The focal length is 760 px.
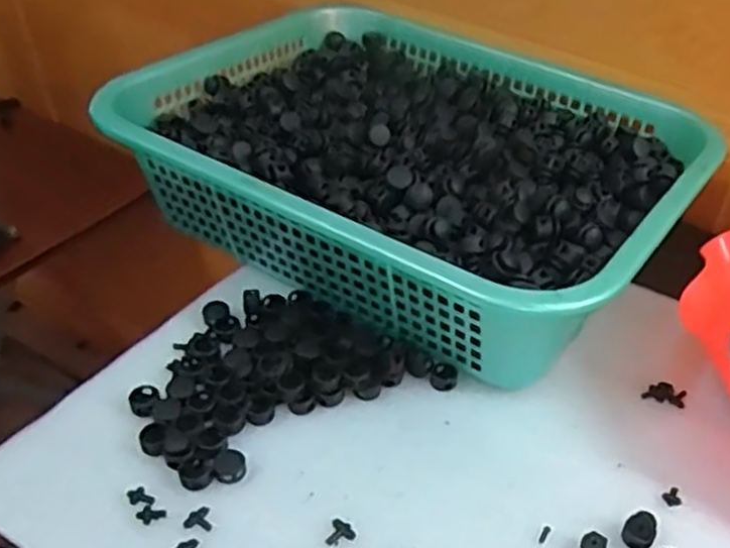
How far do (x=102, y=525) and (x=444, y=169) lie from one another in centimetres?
30.9

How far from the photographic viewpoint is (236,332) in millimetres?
502

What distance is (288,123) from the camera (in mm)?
601

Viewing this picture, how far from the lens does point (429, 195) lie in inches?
19.11

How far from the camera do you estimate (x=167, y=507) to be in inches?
16.09

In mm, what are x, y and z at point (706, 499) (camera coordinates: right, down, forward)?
(194, 128, 405)

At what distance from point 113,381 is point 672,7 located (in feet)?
1.547

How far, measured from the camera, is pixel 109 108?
21.78 inches

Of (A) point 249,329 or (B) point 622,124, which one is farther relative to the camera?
(B) point 622,124

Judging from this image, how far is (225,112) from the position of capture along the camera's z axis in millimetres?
605

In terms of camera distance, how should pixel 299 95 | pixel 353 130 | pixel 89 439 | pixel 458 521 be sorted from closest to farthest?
pixel 458 521 → pixel 89 439 → pixel 353 130 → pixel 299 95

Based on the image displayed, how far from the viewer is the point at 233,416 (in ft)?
1.475

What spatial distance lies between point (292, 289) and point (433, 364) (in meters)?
0.116

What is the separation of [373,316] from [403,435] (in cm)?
8.7

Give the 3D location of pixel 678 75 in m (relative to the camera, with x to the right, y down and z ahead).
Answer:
(0.246, -0.157, 0.580)

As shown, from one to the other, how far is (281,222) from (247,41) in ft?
0.806

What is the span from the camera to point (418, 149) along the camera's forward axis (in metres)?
0.550

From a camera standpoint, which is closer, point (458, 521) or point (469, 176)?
point (458, 521)

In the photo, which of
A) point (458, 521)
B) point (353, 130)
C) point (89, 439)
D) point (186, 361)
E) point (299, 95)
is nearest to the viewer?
point (458, 521)

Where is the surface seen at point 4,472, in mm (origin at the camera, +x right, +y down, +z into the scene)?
(-192, 107, 429)

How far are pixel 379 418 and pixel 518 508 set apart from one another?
0.101 m

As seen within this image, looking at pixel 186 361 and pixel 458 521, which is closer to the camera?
pixel 458 521

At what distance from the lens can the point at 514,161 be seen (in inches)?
20.93
